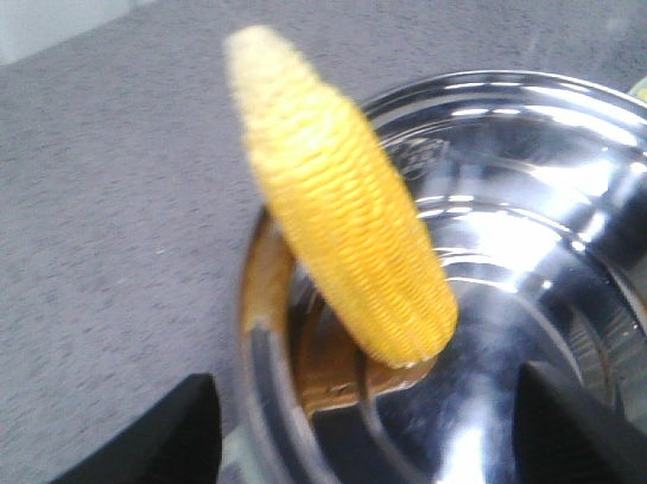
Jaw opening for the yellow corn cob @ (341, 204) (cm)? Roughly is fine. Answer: Roughly 4 centimetres
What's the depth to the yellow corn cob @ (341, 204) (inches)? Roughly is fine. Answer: Roughly 7 inches
